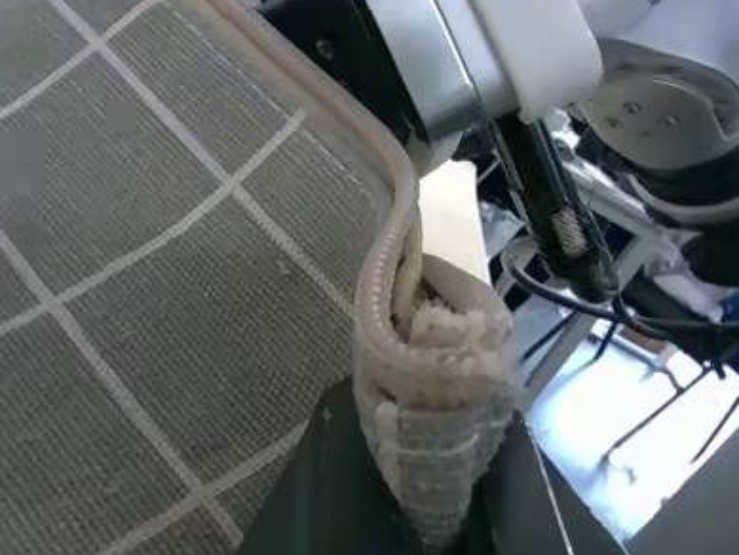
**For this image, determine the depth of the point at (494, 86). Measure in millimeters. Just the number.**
120

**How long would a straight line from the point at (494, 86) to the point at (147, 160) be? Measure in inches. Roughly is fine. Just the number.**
2

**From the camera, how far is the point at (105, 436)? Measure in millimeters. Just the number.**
96

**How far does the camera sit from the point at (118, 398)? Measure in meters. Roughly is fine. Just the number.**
0.10

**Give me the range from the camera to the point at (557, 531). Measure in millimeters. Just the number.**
62

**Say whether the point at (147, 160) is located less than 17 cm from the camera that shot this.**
yes

